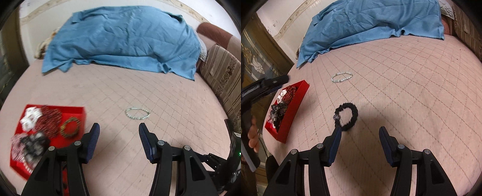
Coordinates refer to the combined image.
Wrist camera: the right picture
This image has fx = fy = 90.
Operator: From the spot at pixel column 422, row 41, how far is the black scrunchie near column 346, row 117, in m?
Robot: around 0.376 m
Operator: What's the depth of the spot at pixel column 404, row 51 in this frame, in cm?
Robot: around 23.0 cm
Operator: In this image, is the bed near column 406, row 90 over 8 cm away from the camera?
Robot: yes
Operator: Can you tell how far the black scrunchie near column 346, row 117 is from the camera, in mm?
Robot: around 182 mm
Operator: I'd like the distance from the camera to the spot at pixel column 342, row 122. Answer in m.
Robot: around 0.179 m
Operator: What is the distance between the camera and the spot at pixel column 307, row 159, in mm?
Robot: around 61 mm
